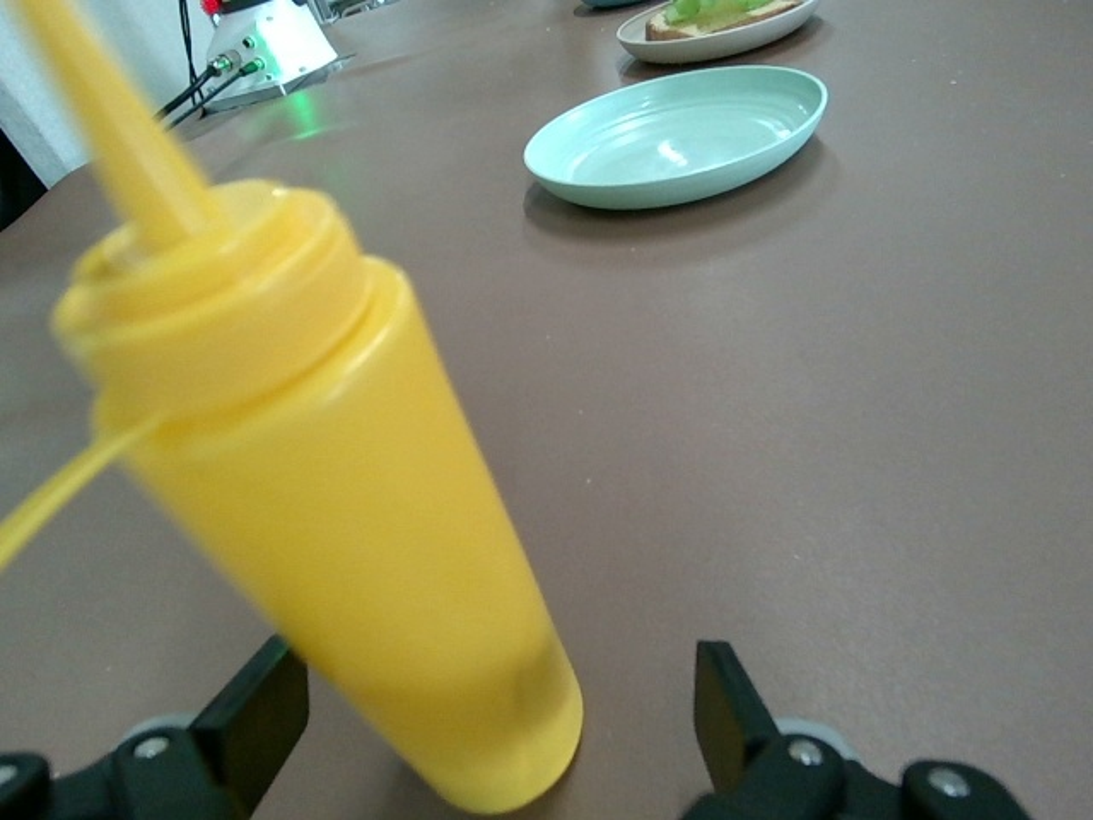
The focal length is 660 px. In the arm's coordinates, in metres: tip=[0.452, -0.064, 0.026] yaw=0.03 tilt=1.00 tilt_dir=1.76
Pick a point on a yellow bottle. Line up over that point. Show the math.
Yellow bottle: pixel (342, 513)
Going straight down, the gripper lands at: (507, 653)
Gap right in the picture ≈ 0.003 m
Gap up in the picture ≈ -0.026 m (as if seen from straight overhead; perspective puts the point's pixel above the landing spot)
Picture right, in the arm's axes = (cos(yaw), sin(yaw)) = (cos(0.03), sin(0.03)) = (1.000, 0.030)
Picture up, in the arm's axes = (-sin(yaw), cos(yaw)) = (-0.030, 1.000)
Move = gap right × picture right + gap up × picture up = 0.003 × (1.000, 0.030) + (-0.026) × (-0.030, 1.000) = (0.004, -0.026) m
New position = tip + move = (0.452, -0.064) + (0.004, -0.026) = (0.456, -0.090) m
Distance to move = √(0.004² + (-0.026)²) = 0.026 m
Lined up before moving (within 0.02 m)? 0.026 ≥ 0.02, so no
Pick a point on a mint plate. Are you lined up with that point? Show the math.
Mint plate: pixel (683, 137)
Going straight down, the gripper lands at: (507, 653)
Gap right in the picture ≈ 0.108 m
Gap up in the picture ≈ 0.391 m
Picture right, in the arm's axes = (cos(yaw), sin(yaw)) = (cos(0.03), sin(0.03)) = (1.000, 0.030)
Picture up, in the arm's axes = (-sin(yaw), cos(yaw)) = (-0.030, 1.000)
Move = gap right × picture right + gap up × picture up = 0.108 × (1.000, 0.030) + 0.391 × (-0.030, 1.000) = (0.096, 0.394) m
New position = tip + move = (0.452, -0.064) + (0.096, 0.394) = (0.548, 0.330) m
Distance to move = √(0.096² + 0.394²) = 0.406 m
Lined up (within 0.02 m)? 0.406 ≥ 0.02, so no
